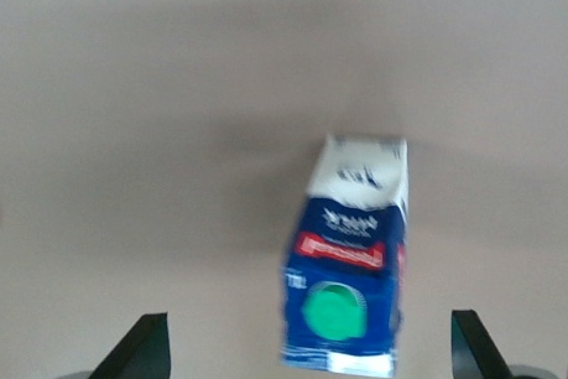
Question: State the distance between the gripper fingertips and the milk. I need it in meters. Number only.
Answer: 0.125

